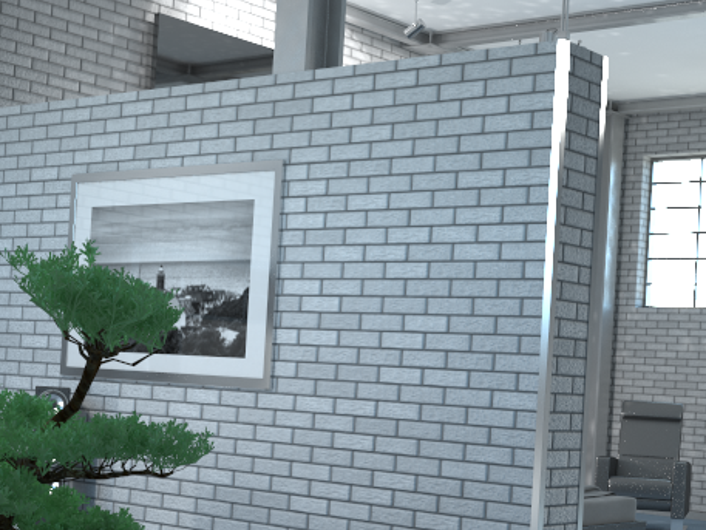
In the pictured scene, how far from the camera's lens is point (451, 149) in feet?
18.2

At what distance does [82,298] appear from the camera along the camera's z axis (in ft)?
6.19

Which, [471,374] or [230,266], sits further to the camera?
[230,266]

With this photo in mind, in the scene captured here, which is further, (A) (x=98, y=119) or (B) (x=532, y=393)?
(A) (x=98, y=119)

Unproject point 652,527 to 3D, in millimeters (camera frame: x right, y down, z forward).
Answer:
(2596, 2281, 11606)

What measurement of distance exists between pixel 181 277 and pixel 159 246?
22cm

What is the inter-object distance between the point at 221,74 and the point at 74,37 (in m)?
1.11

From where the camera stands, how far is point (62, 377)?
7097mm

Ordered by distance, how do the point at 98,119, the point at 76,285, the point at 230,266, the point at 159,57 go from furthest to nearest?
the point at 159,57 > the point at 98,119 > the point at 230,266 > the point at 76,285

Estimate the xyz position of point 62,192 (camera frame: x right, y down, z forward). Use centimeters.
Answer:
(-146, -36, 723)

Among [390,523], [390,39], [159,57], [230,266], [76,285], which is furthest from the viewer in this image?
[390,39]

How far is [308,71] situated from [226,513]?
199 centimetres

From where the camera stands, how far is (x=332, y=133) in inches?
236

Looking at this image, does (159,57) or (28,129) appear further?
(159,57)

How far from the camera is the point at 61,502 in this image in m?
2.02

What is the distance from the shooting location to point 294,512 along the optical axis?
19.4ft

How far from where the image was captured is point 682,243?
13.2 meters

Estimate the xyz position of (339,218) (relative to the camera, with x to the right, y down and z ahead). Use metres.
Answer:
(-0.05, -0.19, 5.91)

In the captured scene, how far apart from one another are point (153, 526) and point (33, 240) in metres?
1.73

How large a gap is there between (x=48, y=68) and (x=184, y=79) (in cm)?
97

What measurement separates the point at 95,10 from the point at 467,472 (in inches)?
199

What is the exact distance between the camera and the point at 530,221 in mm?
5234

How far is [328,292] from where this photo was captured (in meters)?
5.92
